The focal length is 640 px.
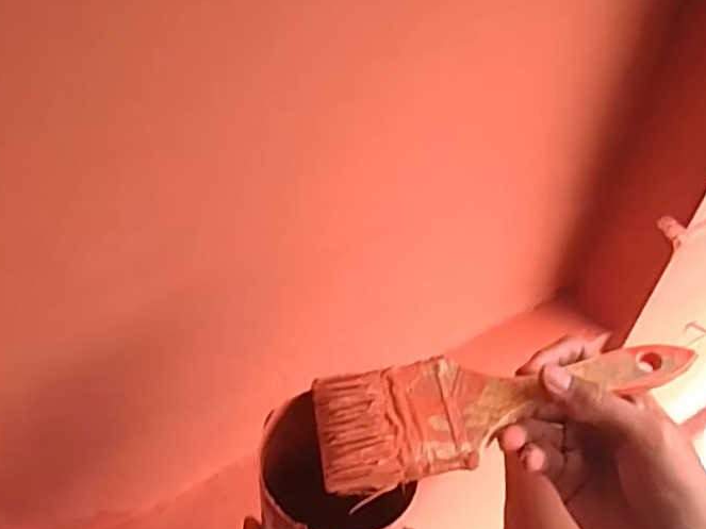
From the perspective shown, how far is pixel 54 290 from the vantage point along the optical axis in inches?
20.35

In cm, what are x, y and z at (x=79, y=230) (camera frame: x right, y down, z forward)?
(-22.3, -2.8, 52.7)

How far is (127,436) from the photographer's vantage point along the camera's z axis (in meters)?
0.595

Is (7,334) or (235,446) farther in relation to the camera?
(235,446)

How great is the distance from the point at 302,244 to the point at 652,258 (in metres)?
0.346

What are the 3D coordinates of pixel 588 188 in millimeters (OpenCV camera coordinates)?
(226, -73, 618)

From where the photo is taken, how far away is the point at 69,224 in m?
0.520

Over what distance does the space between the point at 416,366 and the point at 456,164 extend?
32.8cm

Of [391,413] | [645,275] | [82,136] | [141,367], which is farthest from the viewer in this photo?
[645,275]

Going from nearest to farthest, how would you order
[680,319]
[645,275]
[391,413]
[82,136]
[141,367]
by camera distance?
[391,413] → [82,136] → [141,367] → [645,275] → [680,319]

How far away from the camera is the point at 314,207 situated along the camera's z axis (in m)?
0.643

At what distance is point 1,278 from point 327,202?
0.973 ft

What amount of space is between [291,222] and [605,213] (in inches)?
12.12

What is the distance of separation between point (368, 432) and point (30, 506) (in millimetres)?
385

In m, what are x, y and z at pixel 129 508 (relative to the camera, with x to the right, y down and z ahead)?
(-0.220, 0.240, 0.629)

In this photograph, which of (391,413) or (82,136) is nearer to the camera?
(391,413)

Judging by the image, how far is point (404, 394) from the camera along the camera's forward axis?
1.119 feet

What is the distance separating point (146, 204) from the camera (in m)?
0.563

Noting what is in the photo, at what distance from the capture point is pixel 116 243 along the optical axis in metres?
0.549

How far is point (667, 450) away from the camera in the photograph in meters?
0.306

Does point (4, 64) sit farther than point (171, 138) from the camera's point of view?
No

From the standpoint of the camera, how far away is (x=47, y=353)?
1.688 feet

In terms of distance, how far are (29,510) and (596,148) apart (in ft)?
1.951
